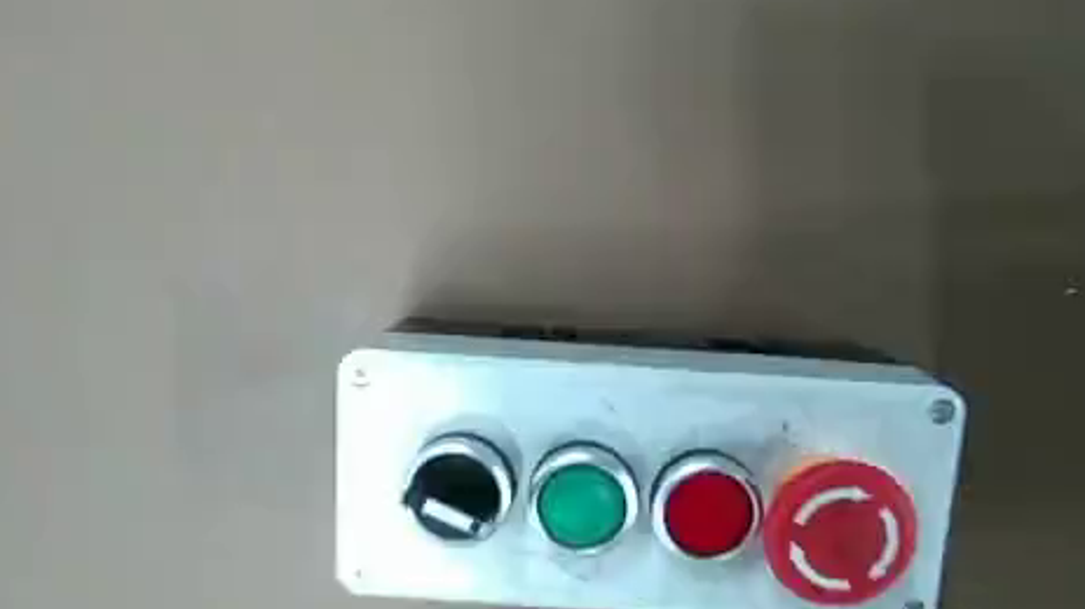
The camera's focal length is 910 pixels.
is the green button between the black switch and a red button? yes, the green button sits between them.
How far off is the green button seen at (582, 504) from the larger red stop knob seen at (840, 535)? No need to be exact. 7 centimetres or so.
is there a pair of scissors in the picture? no, no scissors here.
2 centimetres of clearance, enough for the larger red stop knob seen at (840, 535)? no
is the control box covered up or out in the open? it's out in the open with nothing covering its buttons.
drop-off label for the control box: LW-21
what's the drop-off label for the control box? the control box's drop-off label is LW-21.
